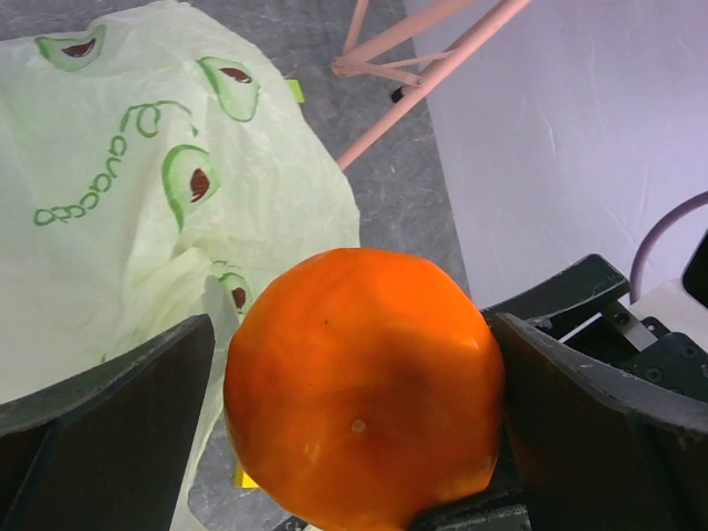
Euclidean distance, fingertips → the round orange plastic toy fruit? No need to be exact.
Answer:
My estimate: 4 centimetres.
